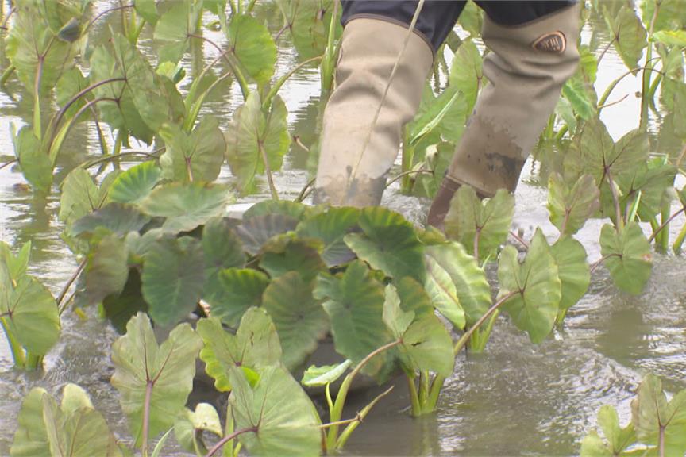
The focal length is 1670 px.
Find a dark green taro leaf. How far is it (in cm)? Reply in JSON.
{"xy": [155, 374], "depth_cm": 224.7}
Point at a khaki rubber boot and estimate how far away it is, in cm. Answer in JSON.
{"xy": [512, 103], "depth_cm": 322.3}
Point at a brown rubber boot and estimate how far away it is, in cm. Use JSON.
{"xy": [361, 105], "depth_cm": 281.3}
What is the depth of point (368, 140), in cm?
273.9
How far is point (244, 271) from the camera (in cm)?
254.3
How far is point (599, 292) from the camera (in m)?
3.297
